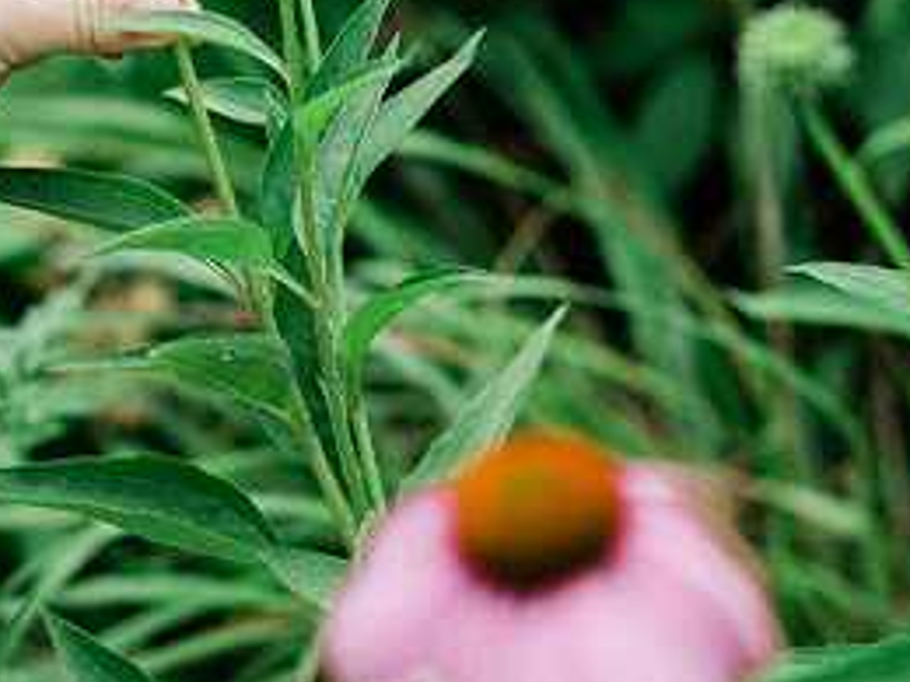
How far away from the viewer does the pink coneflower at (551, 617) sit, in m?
Close to 0.640 metres.
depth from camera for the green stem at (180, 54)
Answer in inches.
Roughly 35.6 inches.
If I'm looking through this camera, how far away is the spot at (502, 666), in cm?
Approximately 63.9 centimetres.
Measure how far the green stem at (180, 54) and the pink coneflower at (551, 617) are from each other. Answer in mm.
320 millimetres or so.
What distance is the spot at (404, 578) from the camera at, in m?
Depth: 0.663 metres.
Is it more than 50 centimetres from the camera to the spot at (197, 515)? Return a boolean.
true
